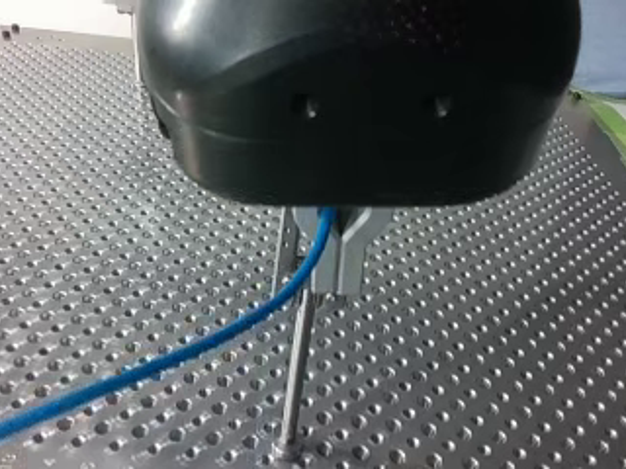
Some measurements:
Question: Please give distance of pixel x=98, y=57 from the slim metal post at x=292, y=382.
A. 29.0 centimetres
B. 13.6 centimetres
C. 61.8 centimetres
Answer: C.

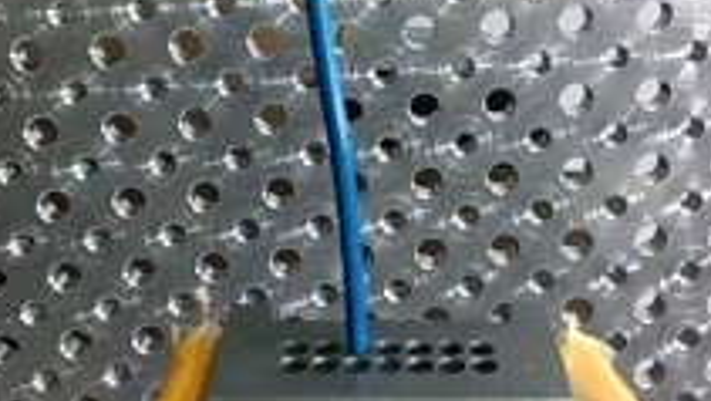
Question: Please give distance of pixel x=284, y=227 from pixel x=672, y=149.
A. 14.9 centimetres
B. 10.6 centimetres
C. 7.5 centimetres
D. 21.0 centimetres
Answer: B.

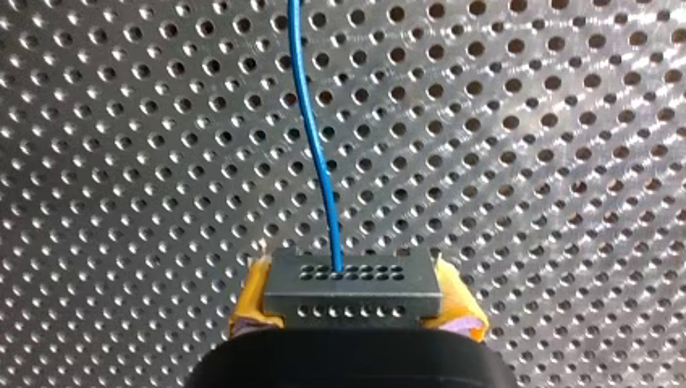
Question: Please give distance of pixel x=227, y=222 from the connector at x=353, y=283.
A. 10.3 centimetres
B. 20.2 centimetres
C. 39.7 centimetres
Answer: B.

